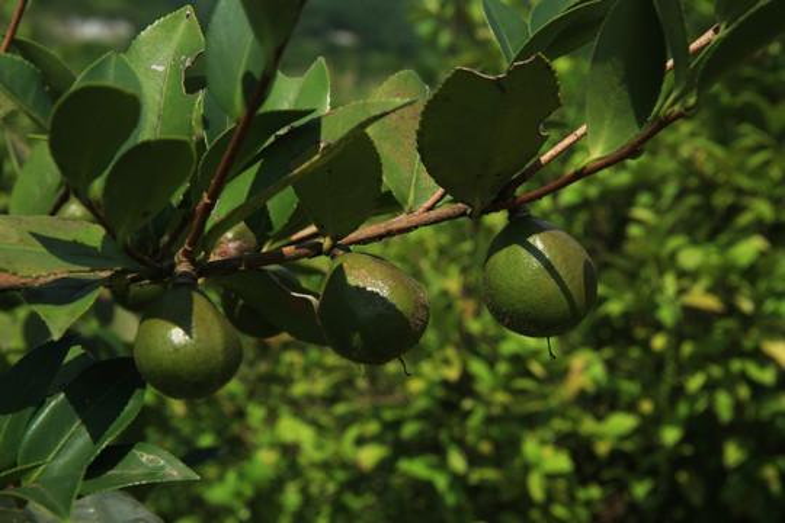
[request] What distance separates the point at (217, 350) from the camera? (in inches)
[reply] The point at (217, 350) sits about 13.1 inches away.
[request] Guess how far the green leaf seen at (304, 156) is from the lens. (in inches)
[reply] The green leaf seen at (304, 156) sits about 12.8 inches away.
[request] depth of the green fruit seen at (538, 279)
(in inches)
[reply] The camera is 13.3 inches from the green fruit seen at (538, 279).
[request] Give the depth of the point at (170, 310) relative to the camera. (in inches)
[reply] The point at (170, 310) sits about 12.9 inches away.
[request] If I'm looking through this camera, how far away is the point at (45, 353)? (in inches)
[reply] 13.8 inches from the camera.
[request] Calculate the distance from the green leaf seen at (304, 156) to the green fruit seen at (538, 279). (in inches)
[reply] Straight line: 3.0 inches.
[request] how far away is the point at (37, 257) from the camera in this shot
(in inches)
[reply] Around 12.3 inches.
